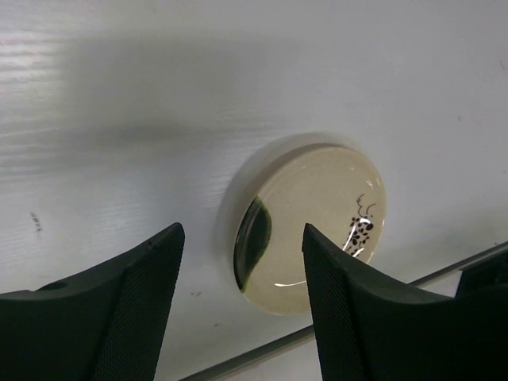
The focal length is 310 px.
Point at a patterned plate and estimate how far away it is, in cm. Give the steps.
Location: (330, 188)
Edge pixels: (238, 285), (376, 171)
Size in the image = √((376 - 238)² + (285 - 171)²) = 179 px
Physical size ≈ 15.7 cm
Depth = focal length · physical size / size in the image = 310 · 15.7 / 179 = 27.2 cm
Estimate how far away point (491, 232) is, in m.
0.430
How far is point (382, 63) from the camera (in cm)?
24.8
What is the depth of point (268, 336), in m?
0.296
